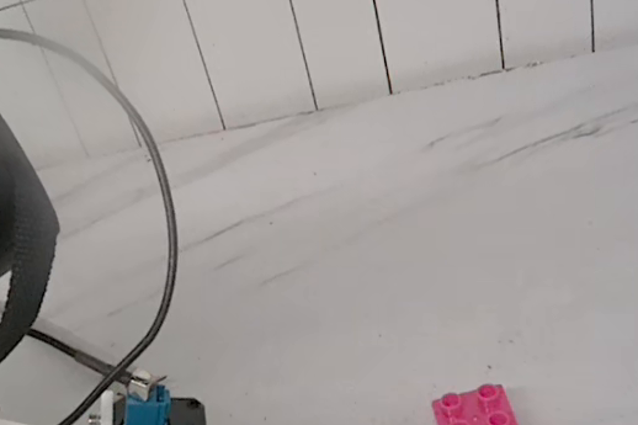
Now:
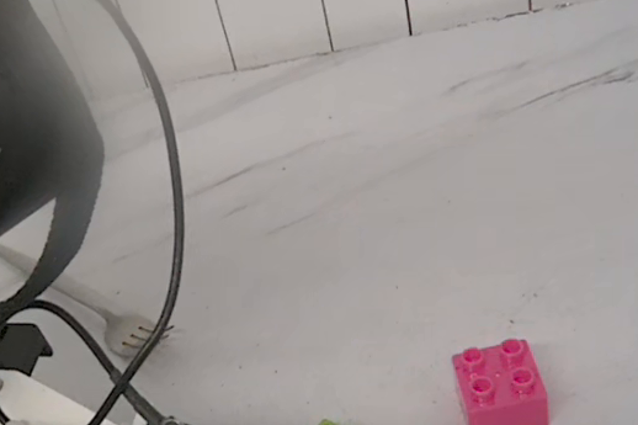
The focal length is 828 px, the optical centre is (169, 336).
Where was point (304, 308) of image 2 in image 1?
[292, 357]
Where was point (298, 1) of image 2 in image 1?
[283, 64]
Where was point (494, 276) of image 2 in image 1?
[473, 323]
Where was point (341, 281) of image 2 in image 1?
[327, 331]
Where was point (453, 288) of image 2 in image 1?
[434, 336]
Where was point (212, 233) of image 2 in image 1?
[203, 286]
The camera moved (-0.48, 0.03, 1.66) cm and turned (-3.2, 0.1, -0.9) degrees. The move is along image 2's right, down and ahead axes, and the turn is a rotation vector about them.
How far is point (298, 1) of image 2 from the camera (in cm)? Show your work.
Same point in image 1: (283, 64)
Lens distortion: small, but non-square pixels can throw off triangulation
Depth by eye: about 60.1 cm
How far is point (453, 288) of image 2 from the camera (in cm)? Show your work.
Same point in image 1: (434, 336)
Lens distortion: small
With the camera's turn undone = (434, 336) rotated by (3.2, -0.1, 0.9) degrees = (433, 294)
Disparity in x = 433 - 453 = -20 px
Pixels from centre = 433 - 169 = 264 px
Depth = (focal length * move right - pixels from centre * move ahead) / disparity = (828 * (-0.48) - 264 * 1.66) / (-20) = (-397.44 - 438.24) / (-20) = -835.68 / (-20) = 41.8 cm
